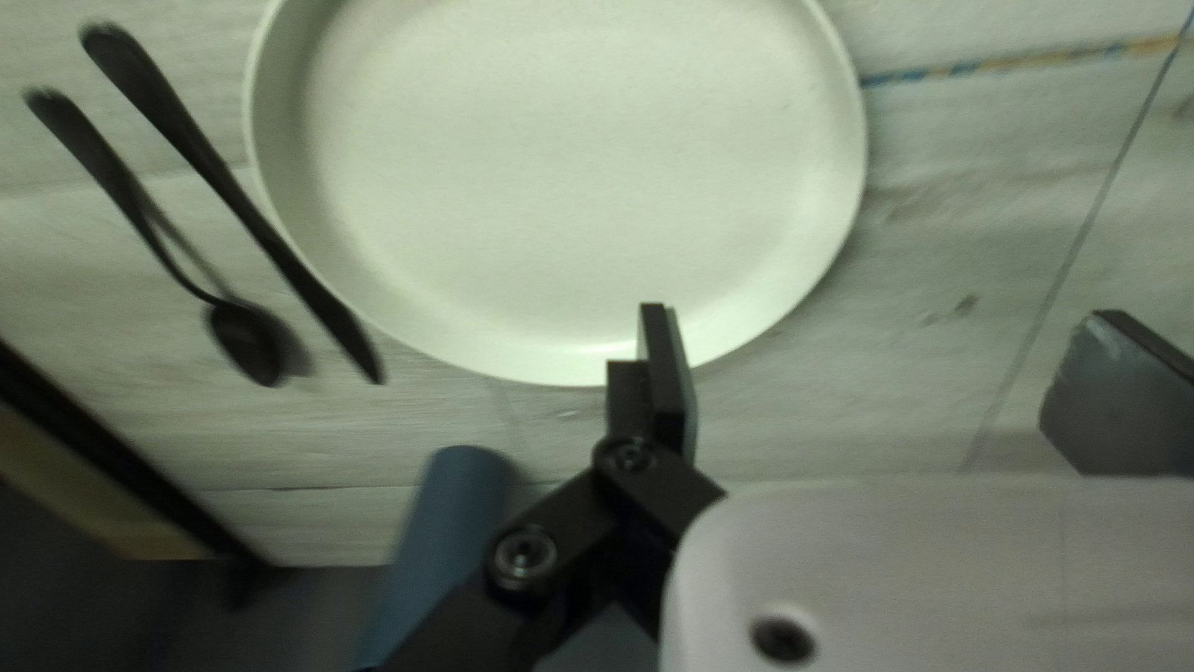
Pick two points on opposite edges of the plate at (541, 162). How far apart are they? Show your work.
True size ≈ 25.0 cm
Edges: (263, 192), (859, 192)
Size in the image = 859 - 263 = 596 px
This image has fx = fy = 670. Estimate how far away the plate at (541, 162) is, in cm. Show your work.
Distance = focal length * true size / size in the image = 670 * 25.0 / 596 = 28.1 cm
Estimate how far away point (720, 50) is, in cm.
25.1
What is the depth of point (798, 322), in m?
0.369
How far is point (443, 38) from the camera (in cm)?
25.4
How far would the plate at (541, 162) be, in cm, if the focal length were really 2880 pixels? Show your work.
Distance = focal length * true size / size in the image = 2880 * 25.0 / 596 = 120.8 cm
